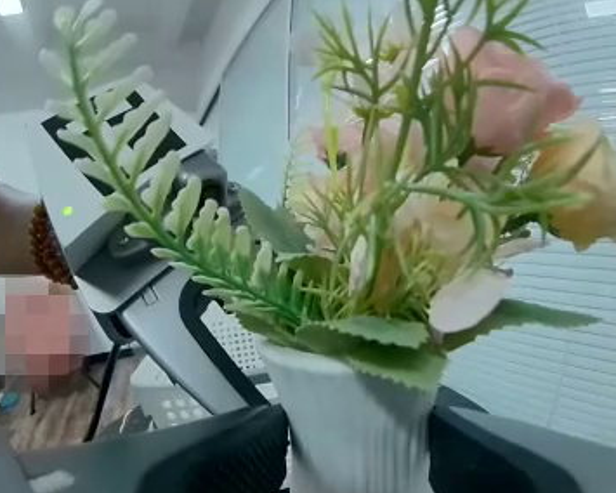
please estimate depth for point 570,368 28.6 cm
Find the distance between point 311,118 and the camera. 95.5 cm
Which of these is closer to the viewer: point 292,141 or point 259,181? Point 292,141
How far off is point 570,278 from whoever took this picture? 30.0 cm
